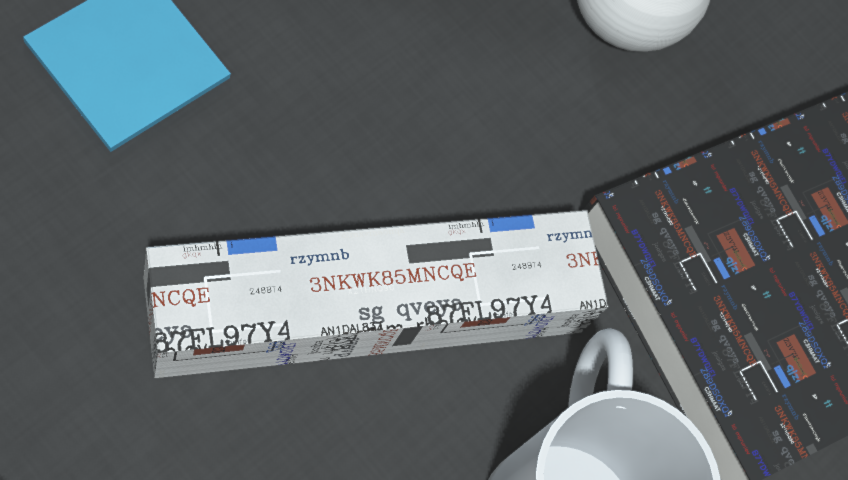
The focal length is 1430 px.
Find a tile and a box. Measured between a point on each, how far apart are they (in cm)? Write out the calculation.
Tile: pixel (126, 63), depth ≈ 65.8 cm
Box: pixel (369, 291), depth ≈ 60.6 cm
Difference in the image plane ≈ 15.3 cm
Depth difference = 65.8 - 60.6 = 5.2 cm
Total distance = √(difference in the image plane² + depth difference²) = √(15.3² + 5.2²) = 16.2 cm
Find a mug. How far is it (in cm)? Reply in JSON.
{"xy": [612, 430], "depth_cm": 60.2}
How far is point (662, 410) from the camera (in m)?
0.56
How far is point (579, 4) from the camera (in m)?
0.70
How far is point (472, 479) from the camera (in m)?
0.63
